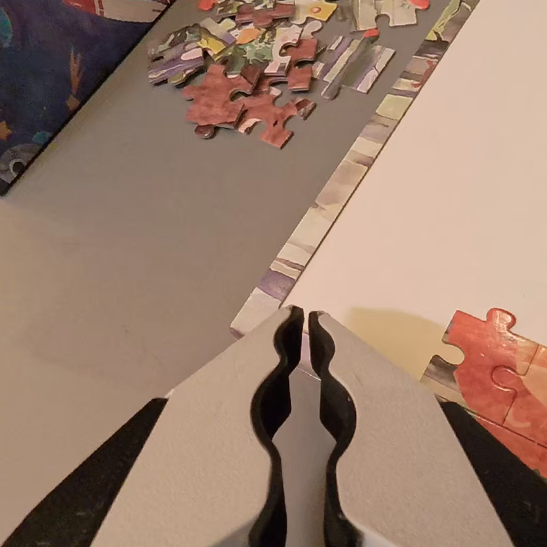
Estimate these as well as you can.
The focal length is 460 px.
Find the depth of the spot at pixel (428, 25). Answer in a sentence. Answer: Relative to the camera, the spot at pixel (428, 25) sits at a depth of 257 millimeters.
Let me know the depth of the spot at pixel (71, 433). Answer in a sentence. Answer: Measured from the camera, the spot at pixel (71, 433) is 175 millimeters away.
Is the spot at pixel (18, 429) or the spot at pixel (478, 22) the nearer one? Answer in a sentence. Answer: Between the spot at pixel (18, 429) and the spot at pixel (478, 22), the one closer to the camera is the spot at pixel (18, 429).
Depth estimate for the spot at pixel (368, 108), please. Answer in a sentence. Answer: In this image, the depth of the spot at pixel (368, 108) is roughly 235 millimeters.
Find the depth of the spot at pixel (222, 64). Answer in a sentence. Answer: The z-distance from the camera to the spot at pixel (222, 64) is 267 millimeters.
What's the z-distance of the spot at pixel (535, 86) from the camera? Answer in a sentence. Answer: The image puts the spot at pixel (535, 86) at a depth of 219 millimeters.
